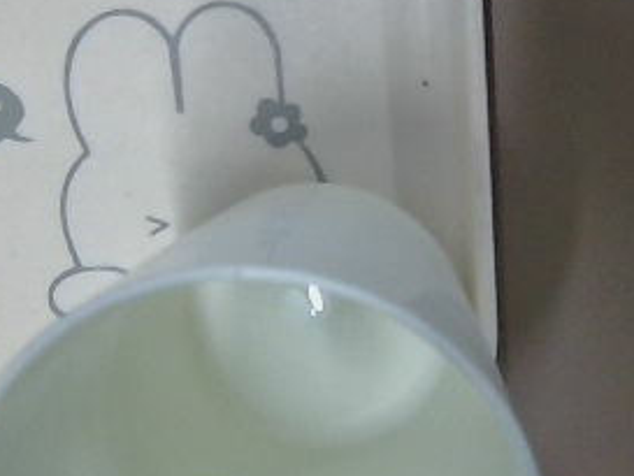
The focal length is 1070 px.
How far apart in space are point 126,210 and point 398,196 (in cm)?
5.3

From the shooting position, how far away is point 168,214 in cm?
21.7

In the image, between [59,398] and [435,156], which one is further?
[435,156]

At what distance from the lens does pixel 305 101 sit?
8.12 inches

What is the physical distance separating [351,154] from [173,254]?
1.88 inches

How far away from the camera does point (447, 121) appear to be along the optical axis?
20.3 centimetres

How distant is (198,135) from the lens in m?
0.21

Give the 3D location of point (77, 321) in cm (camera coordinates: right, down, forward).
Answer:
(-3.0, 1.0, 14.2)

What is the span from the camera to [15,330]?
0.23m

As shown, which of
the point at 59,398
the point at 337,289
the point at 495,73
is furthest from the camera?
the point at 495,73

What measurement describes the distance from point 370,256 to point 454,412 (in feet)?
0.19

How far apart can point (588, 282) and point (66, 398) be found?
10.2 centimetres

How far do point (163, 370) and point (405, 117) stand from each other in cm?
6.6

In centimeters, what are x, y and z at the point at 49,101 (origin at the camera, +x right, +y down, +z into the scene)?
(-5.1, -2.7, 21.3)

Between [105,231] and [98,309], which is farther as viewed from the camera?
[105,231]

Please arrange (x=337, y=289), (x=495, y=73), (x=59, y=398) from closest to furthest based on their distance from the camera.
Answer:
(x=337, y=289)
(x=59, y=398)
(x=495, y=73)

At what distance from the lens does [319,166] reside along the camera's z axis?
8.27 inches

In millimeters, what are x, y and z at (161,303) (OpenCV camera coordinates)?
(-30, 12, 215)

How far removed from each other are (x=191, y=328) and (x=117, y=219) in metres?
0.03

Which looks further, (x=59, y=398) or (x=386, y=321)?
(x=386, y=321)

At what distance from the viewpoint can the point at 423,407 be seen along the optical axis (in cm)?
21.9

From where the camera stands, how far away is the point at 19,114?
214 mm

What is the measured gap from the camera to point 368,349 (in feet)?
0.72
